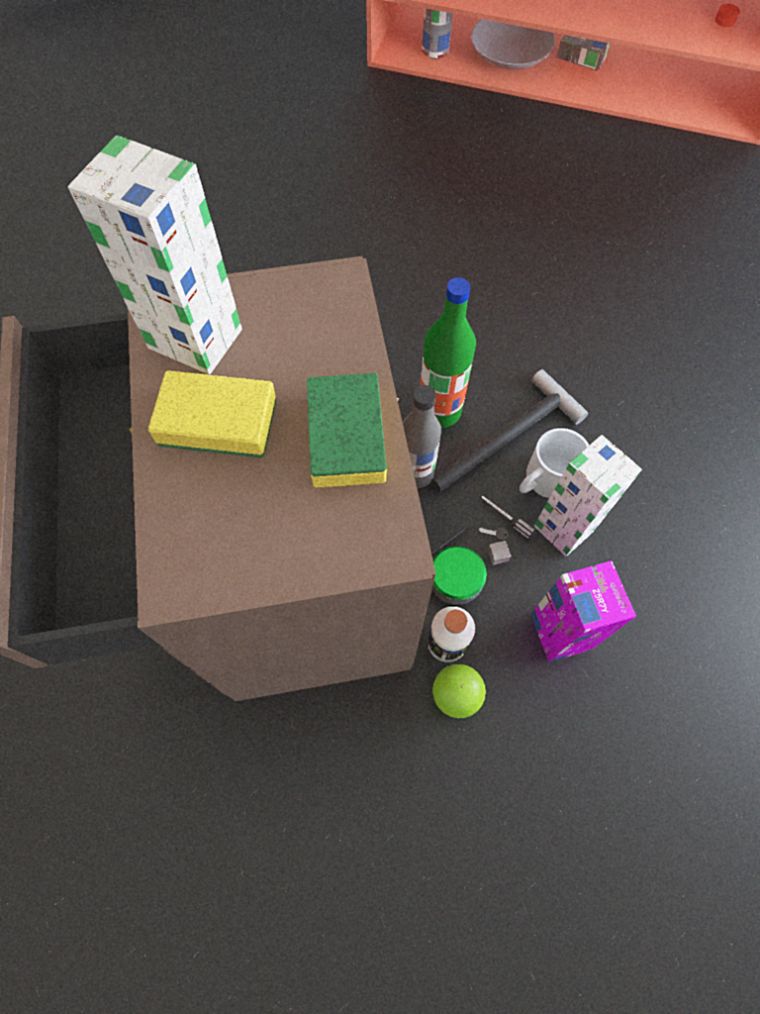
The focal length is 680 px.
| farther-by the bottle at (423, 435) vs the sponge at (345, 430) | 35 cm. |
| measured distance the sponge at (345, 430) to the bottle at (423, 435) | 36 cm. |
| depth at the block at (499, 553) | 104 cm. |
